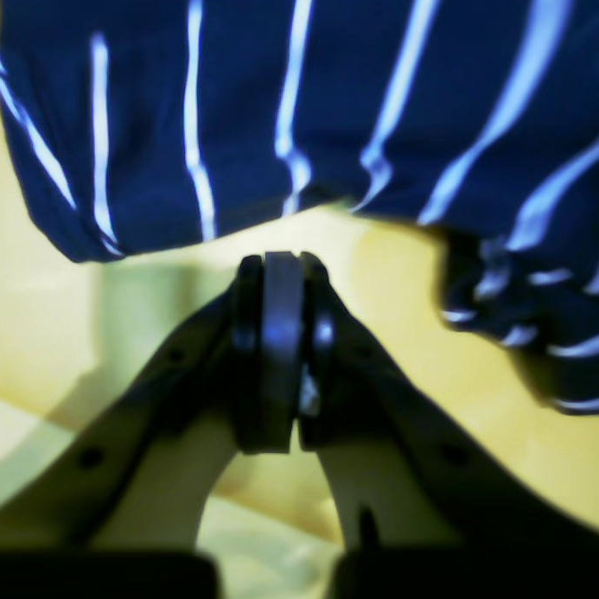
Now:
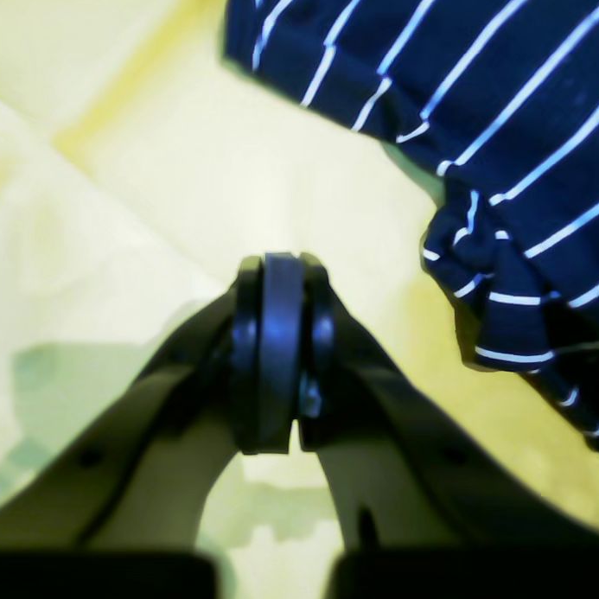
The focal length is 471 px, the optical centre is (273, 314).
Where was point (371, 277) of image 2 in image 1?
hidden
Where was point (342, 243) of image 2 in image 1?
hidden
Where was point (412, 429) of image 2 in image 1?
on the gripper
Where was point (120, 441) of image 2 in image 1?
on the gripper
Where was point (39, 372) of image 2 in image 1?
out of view
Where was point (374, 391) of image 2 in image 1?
on the gripper
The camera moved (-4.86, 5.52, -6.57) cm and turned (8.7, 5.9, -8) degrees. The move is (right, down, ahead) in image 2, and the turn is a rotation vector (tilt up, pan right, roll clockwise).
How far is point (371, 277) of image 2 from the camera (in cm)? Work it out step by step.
Match in image 1: hidden, so can't triangulate
Depth by eye ≈ 21.0 cm
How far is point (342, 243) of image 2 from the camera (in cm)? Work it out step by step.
Match in image 1: hidden, so can't triangulate
Depth by eye ≈ 20.7 cm
